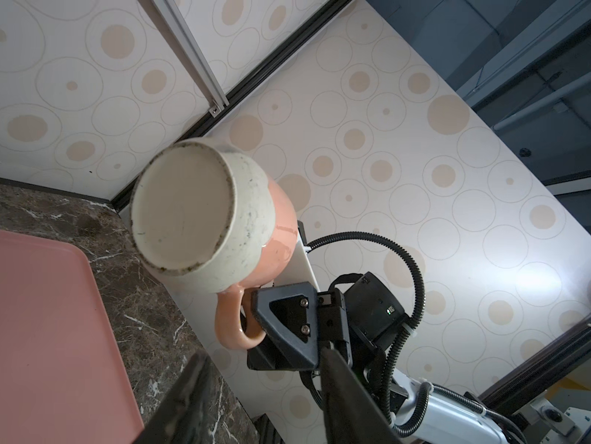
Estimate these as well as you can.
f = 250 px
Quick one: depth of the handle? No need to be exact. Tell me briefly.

The range from the camera to the handle is 6 inches.

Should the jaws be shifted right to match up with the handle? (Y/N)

N

